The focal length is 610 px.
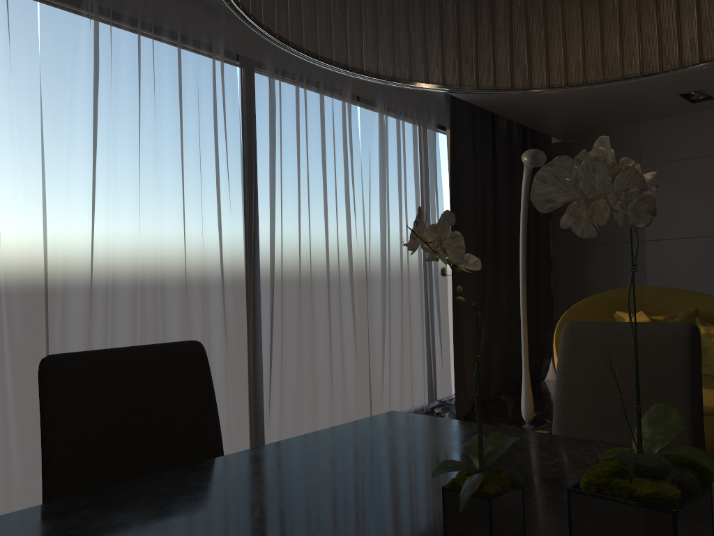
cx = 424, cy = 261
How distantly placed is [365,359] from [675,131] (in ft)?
11.3

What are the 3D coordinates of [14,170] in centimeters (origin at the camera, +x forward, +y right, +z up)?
(261, -174, 39)

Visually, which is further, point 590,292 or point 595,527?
point 590,292

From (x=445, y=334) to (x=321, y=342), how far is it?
153 centimetres

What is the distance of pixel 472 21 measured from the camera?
0.79 meters

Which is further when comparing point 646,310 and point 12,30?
point 646,310

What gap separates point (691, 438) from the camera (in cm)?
144

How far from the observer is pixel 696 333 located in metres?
1.49

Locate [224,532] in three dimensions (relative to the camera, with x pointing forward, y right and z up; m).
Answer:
(0.83, -0.27, -0.37)

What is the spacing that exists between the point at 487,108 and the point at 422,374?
2249 millimetres

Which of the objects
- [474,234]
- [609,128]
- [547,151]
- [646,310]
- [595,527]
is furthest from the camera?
[547,151]

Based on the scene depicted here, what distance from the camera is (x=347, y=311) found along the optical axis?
4323mm

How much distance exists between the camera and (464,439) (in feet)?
4.17

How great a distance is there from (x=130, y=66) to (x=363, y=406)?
2.65m

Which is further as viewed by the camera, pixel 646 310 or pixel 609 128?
pixel 609 128

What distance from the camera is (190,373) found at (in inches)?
57.9

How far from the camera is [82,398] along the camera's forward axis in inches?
50.4

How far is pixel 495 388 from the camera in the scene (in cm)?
552

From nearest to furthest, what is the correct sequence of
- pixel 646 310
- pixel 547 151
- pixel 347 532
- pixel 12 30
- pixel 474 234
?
pixel 347 532 → pixel 12 30 → pixel 646 310 → pixel 474 234 → pixel 547 151

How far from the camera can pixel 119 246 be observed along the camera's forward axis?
3.02 meters

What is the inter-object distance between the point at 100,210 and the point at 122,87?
2.09 ft

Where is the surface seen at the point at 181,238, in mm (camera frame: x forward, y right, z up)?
(3231, -1279, 124)

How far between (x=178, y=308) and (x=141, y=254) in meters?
0.33
